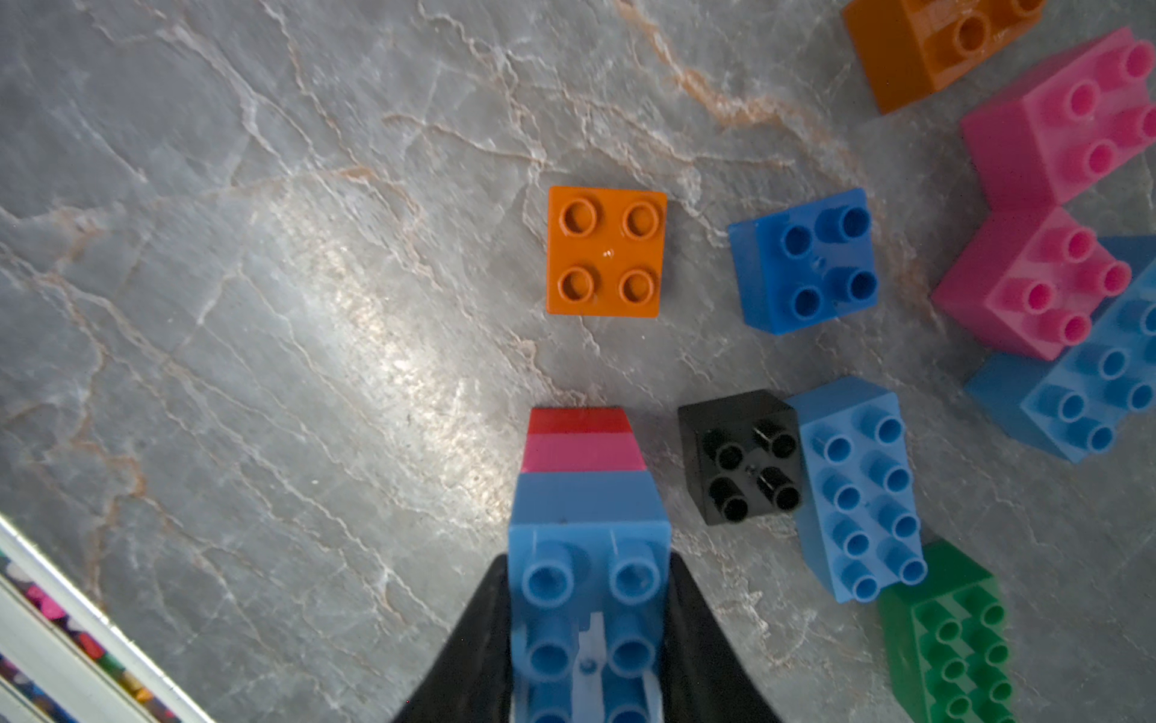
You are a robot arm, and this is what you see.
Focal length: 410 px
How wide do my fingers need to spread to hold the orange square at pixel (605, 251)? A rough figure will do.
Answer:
About 31 mm.
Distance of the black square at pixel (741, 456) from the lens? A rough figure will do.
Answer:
About 119 mm.
